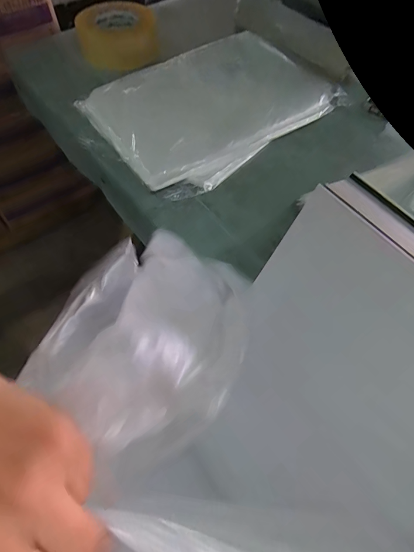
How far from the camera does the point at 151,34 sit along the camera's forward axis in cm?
58.7

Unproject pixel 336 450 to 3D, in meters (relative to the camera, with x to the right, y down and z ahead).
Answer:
(0.102, 0.137, 0.260)

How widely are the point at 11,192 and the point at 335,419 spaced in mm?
1229

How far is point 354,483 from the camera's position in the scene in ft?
0.81

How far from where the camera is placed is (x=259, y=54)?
589 millimetres

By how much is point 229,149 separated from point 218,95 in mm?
126

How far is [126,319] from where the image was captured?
0.577 ft

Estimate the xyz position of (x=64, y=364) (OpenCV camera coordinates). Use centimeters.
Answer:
(-7.2, 4.5, 16.8)

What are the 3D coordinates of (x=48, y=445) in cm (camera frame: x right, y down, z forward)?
(-5.8, 6.3, 12.2)

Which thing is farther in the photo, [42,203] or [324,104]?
[42,203]

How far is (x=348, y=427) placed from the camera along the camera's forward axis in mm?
264

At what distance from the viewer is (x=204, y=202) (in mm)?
428

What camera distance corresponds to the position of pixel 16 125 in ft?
3.55

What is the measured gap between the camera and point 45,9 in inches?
40.76

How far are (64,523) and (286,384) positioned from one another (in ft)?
0.66

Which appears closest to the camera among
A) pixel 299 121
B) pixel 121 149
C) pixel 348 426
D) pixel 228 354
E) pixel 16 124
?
pixel 228 354

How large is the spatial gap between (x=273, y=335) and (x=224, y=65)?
1.650 feet

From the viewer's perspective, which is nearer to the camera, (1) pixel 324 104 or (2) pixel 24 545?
(2) pixel 24 545

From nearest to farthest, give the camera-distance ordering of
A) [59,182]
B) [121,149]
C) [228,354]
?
[228,354] → [121,149] → [59,182]

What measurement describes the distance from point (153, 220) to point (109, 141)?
0.14 meters

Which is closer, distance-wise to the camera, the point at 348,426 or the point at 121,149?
the point at 348,426

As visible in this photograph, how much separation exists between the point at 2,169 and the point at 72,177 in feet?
0.94

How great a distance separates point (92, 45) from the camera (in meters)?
0.63
